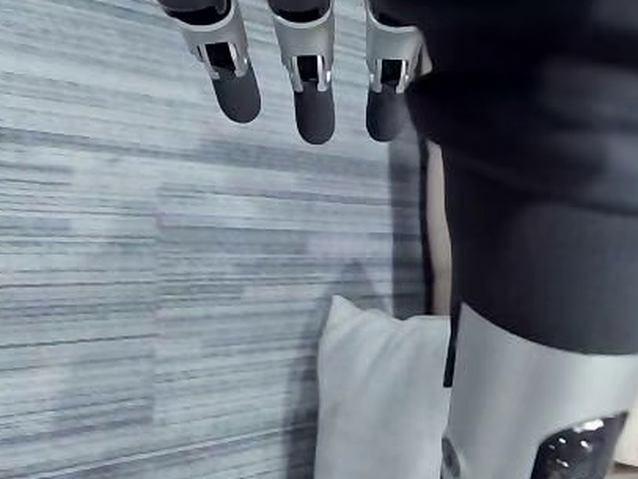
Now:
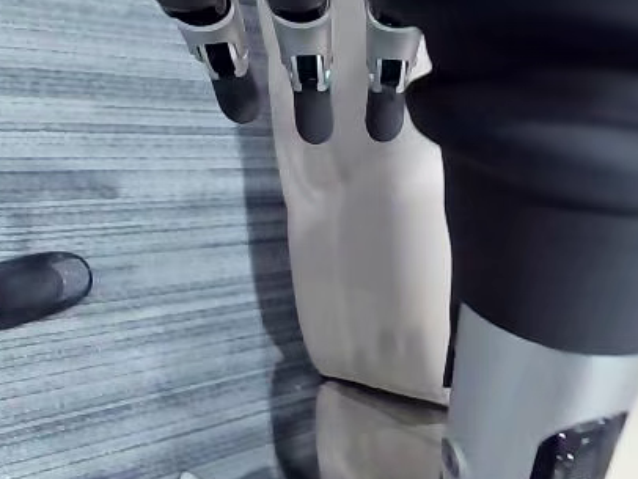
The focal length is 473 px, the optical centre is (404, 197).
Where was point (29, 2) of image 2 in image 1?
[285, 98]
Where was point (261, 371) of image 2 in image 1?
hidden
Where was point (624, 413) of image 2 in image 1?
on the gripper
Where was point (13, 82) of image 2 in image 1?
[272, 162]
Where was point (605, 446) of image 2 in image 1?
on the gripper
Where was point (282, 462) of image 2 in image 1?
out of view
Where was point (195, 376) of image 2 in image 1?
hidden
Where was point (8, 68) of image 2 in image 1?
[269, 150]
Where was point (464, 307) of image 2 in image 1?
on the gripper
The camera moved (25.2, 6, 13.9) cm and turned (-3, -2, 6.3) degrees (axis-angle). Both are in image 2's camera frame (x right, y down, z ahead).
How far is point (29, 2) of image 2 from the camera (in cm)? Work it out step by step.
Match in image 1: (285, 98)
Lens distortion: small
Without the rotation = (285, 98) rotated by (3, 2, -6.3) degrees = (290, 86)
Disparity in x = 290 - 29 = 261 px
Pixels from centre = 290 - 404 = -114 px
Depth = (focal length * move right - pixels from centre * move ahead) / disparity = (473 * 25.2 - (-114) * 13.9) / 261 = (11919.6 - (-1584.6)) / 261 = 13504.2 / 261 = 51.7 cm
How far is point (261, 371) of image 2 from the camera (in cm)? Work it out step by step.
Match in image 1: hidden, so can't triangulate
Depth ~ 59.3 cm
